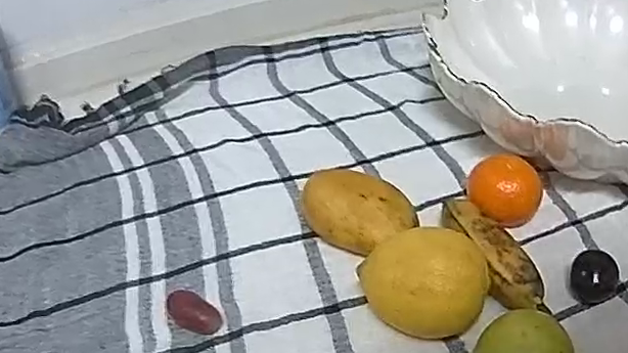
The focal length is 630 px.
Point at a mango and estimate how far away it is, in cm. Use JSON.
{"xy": [358, 211], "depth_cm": 35.3}
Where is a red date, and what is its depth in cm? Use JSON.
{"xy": [194, 311], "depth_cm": 32.9}
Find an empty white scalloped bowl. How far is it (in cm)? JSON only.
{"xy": [601, 55], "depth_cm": 51.7}
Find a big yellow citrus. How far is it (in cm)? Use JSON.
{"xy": [424, 282], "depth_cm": 28.9}
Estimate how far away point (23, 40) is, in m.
0.542
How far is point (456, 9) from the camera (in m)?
0.498
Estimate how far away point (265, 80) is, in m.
0.549
